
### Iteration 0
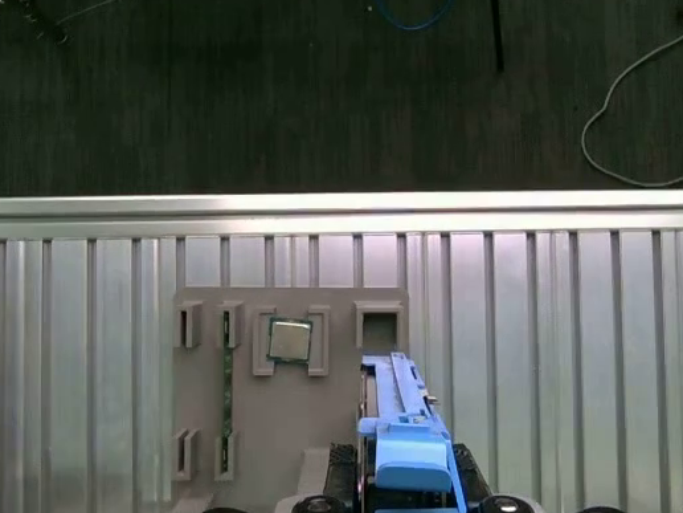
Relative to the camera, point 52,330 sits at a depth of 47.6 cm.
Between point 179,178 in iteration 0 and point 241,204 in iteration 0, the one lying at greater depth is point 179,178 in iteration 0.

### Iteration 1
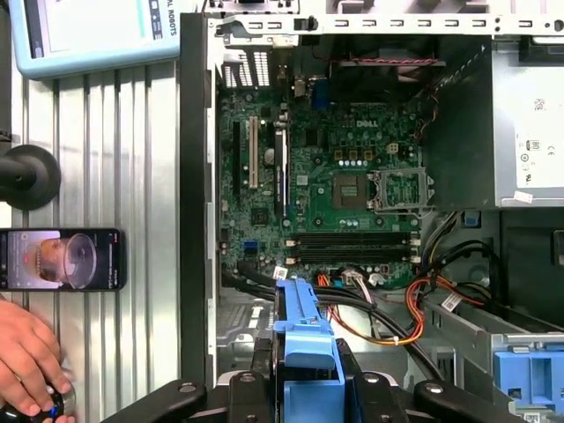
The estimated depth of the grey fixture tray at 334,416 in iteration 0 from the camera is 46.2 cm.

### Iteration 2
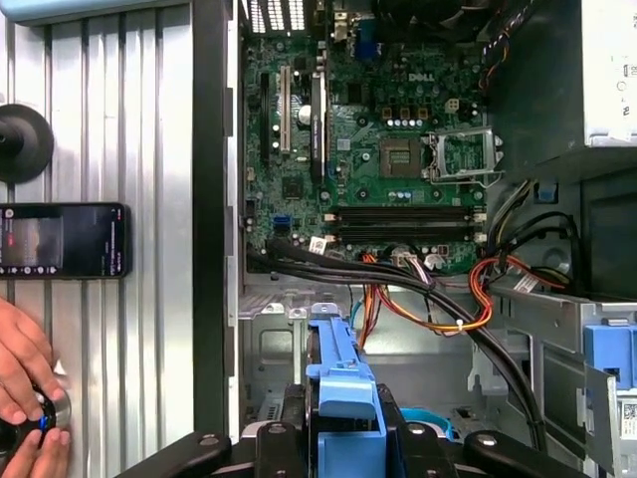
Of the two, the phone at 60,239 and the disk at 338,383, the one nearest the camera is the disk.
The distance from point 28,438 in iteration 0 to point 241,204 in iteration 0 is 27.8 cm.
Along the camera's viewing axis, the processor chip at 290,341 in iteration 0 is 45.2 cm out.
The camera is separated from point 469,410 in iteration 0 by 46.9 cm.
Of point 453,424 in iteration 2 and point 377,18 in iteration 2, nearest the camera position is point 377,18 in iteration 2.
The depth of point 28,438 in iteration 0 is 47.6 cm.
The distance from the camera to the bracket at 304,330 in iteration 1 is 14.2 cm.
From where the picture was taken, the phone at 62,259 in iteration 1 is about 43.0 cm away.
